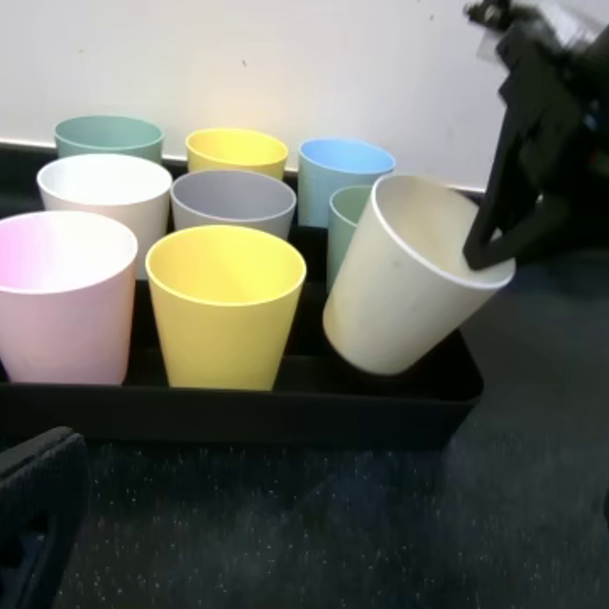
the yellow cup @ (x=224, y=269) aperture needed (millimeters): 66
